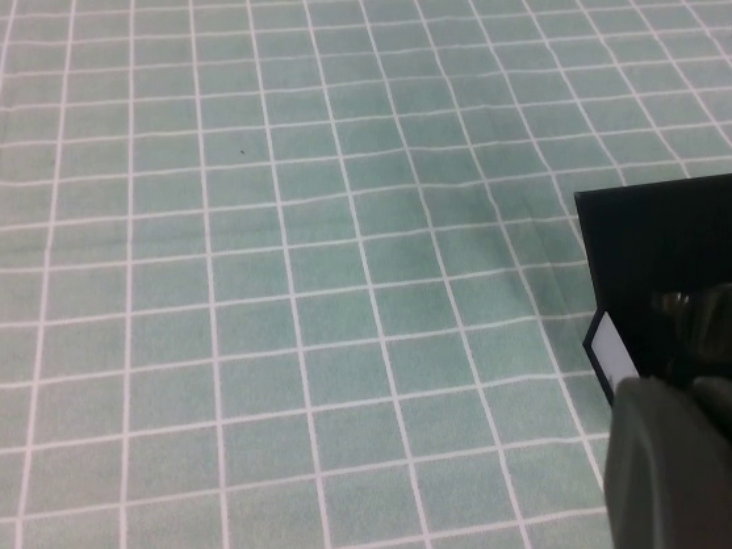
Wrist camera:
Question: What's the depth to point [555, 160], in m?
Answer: Approximately 0.565m

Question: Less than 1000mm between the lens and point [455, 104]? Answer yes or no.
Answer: Yes

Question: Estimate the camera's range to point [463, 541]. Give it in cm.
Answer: Approximately 38.4cm

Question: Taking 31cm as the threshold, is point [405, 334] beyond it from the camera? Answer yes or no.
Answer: Yes

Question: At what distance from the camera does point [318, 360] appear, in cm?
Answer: Approximately 44.9cm

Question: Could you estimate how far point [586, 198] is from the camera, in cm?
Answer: Approximately 44.9cm

